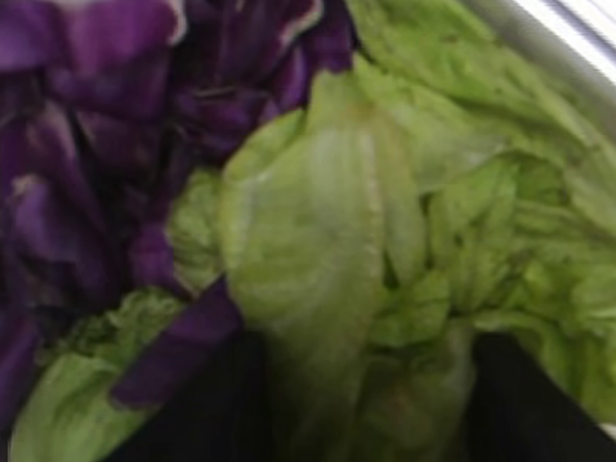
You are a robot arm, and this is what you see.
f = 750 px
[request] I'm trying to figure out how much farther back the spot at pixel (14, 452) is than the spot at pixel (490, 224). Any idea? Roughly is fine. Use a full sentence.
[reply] Behind the spot at pixel (490, 224), at a greater camera distance, sits the spot at pixel (14, 452), by 0.02 meters.
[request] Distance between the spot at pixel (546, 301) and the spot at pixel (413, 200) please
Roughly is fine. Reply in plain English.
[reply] Straight-line distance, the spot at pixel (546, 301) to the spot at pixel (413, 200): 0.03 meters.
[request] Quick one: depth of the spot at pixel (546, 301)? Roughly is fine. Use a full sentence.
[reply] Relative to the camera, the spot at pixel (546, 301) sits at a depth of 0.12 meters.
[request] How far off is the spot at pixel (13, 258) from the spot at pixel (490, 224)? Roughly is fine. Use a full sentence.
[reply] A string stretched from the spot at pixel (490, 224) to the spot at pixel (13, 258) would measure 0.08 meters.
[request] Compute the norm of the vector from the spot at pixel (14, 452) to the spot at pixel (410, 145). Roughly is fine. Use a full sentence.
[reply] The straight-line distance between the spot at pixel (14, 452) and the spot at pixel (410, 145) is 0.09 meters.
